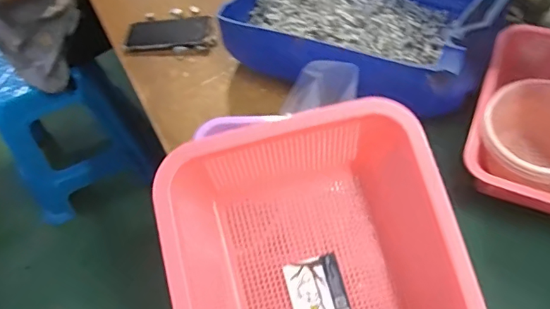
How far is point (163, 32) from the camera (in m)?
0.93
